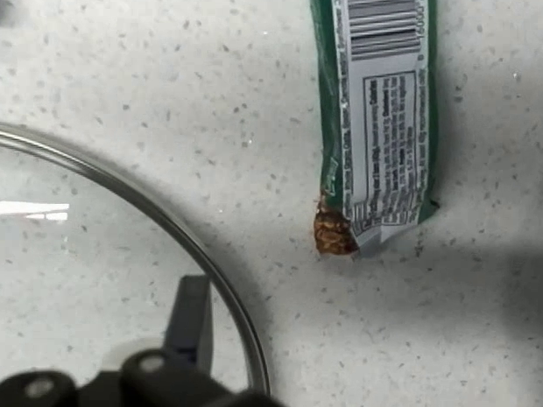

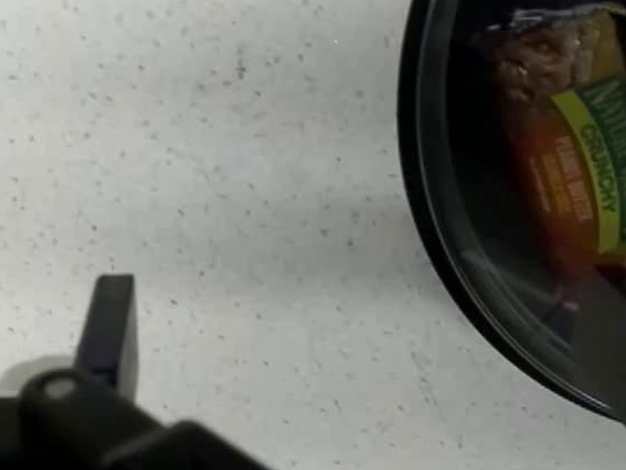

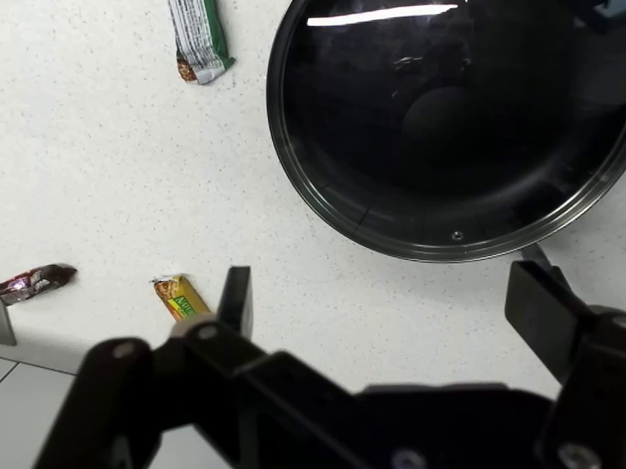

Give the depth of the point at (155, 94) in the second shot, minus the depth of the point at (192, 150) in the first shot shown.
6.9 centimeters
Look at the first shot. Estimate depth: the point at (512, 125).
26.1 centimeters
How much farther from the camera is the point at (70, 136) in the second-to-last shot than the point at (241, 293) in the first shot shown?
4.9 centimeters
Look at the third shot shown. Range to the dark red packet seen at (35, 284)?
61.2 centimeters
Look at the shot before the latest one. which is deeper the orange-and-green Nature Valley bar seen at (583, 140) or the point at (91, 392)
the orange-and-green Nature Valley bar seen at (583, 140)
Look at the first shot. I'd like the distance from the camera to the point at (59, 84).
24.3 centimeters
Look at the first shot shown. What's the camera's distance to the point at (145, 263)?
27.3 centimeters
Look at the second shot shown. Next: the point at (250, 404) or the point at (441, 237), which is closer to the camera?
the point at (441, 237)
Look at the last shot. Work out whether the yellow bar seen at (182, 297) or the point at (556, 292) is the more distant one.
the yellow bar seen at (182, 297)
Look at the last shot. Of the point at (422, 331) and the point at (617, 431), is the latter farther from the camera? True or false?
false
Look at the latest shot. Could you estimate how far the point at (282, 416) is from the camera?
8.3 centimeters
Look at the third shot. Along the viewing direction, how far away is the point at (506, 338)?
54.0 centimeters
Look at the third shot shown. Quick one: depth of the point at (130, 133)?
49.8 centimeters
